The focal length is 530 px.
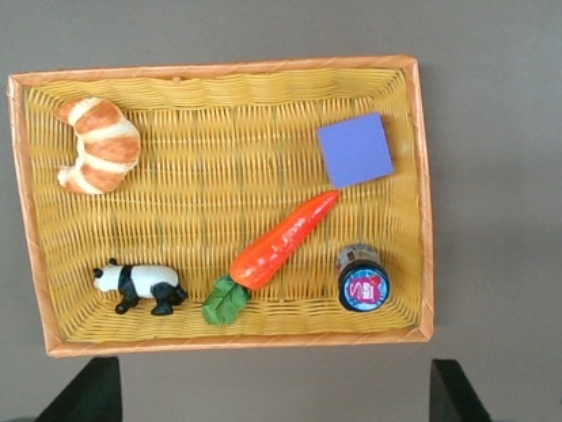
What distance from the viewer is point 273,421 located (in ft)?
2.03

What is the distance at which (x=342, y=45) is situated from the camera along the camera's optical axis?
54.9 cm

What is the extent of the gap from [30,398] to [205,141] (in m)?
0.36

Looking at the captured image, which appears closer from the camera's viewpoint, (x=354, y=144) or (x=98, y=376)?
(x=98, y=376)

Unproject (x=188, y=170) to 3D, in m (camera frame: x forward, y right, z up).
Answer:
(0.572, -0.100, 0.044)

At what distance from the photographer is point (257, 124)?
0.56 metres

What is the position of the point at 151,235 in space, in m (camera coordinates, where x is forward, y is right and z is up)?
(0.584, -0.141, -0.026)

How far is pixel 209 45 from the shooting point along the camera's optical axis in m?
0.56

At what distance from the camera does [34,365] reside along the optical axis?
24.46 inches

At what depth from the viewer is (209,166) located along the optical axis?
0.57 meters

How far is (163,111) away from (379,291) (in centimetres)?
29.1

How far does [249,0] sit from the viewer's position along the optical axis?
0.55m

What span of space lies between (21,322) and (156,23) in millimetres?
367

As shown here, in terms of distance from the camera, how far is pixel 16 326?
615 millimetres

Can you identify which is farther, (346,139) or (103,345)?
(103,345)

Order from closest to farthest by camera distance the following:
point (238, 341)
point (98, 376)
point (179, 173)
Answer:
point (98, 376), point (238, 341), point (179, 173)

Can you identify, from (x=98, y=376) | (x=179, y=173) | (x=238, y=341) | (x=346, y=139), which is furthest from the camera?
(x=179, y=173)

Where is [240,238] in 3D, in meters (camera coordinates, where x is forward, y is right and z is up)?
(0.582, -0.043, -0.029)

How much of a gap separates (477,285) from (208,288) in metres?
0.30

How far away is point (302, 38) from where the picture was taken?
55.0 cm

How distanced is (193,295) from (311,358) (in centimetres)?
15.2

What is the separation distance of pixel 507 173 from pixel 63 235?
480 mm

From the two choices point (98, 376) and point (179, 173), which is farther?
point (179, 173)
